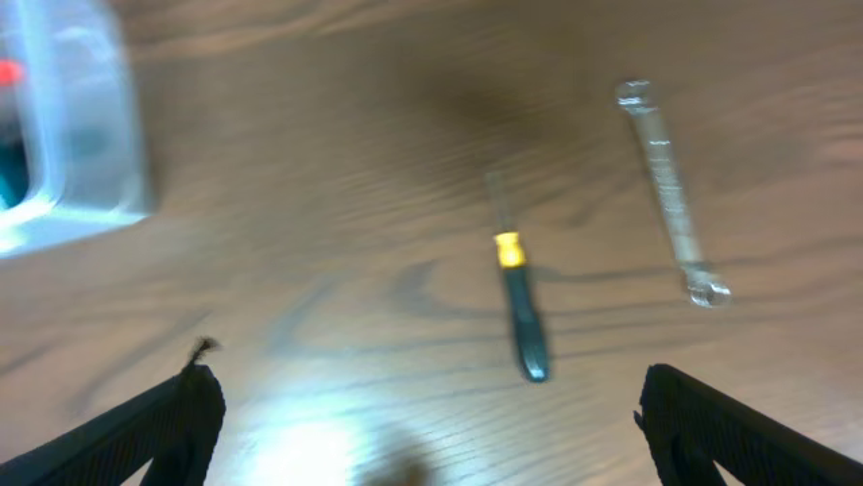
The fingertips would draw even with the small wrench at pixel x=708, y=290 after a forward move of 18.8cm.
The lateral move that lines the hand up with the screwdriver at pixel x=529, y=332 is 6.5cm to the right.
Laterally, the small wrench lies away from the gripper tips by 19.2cm to the right.
